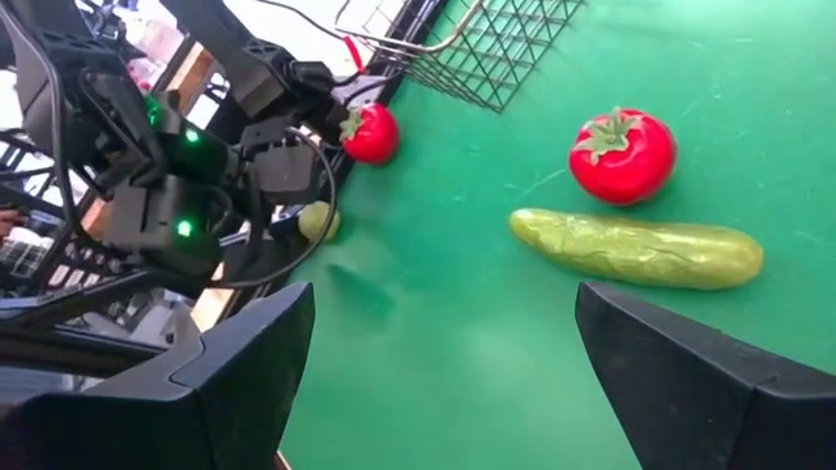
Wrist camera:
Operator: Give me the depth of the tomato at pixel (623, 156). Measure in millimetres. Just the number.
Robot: 285
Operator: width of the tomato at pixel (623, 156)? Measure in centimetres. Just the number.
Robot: 6.7
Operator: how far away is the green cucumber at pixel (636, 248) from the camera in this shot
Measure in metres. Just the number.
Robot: 0.278
